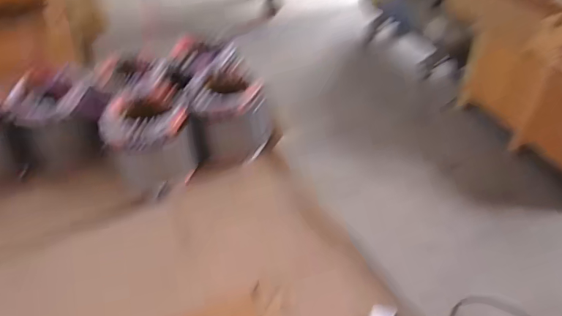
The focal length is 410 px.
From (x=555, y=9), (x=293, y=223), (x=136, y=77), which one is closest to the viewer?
(x=293, y=223)

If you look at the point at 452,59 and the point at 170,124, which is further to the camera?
the point at 452,59

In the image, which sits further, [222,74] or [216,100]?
[222,74]

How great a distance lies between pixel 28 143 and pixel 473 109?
2.357m

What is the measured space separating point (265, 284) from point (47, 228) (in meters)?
0.455

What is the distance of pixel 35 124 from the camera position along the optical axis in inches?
31.31

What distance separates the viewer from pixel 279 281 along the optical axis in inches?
25.51

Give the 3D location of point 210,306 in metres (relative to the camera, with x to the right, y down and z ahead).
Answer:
(-0.108, 0.227, 0.628)

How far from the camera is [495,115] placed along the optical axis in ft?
7.741

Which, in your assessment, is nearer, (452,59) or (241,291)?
(241,291)

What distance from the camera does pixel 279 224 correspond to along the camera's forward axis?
726 mm

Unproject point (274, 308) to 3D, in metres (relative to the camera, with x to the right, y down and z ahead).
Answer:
(-0.009, 0.227, 0.619)

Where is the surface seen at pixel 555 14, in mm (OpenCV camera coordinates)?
(1189, -620, 1781)

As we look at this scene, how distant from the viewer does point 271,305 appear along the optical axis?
2.044 ft

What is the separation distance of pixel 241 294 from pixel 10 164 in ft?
1.867

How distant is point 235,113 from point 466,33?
218.2 cm

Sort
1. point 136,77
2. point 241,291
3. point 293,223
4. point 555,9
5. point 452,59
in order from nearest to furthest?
1. point 241,291
2. point 293,223
3. point 136,77
4. point 555,9
5. point 452,59

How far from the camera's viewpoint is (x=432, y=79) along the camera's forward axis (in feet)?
9.006

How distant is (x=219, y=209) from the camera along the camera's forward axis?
2.507ft

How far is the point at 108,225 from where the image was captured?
82.5 cm

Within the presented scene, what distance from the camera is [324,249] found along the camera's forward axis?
68.9 centimetres

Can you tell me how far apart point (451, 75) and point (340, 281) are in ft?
7.553

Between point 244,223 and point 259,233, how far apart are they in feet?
0.121
